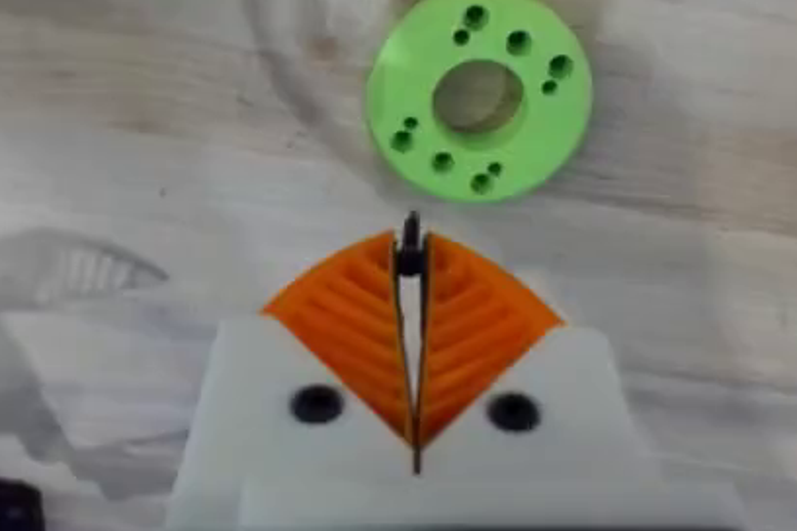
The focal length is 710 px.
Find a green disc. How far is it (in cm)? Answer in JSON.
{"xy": [477, 22], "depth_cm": 27.6}
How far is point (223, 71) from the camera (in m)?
0.305
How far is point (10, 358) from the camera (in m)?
0.386
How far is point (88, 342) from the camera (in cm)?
37.9
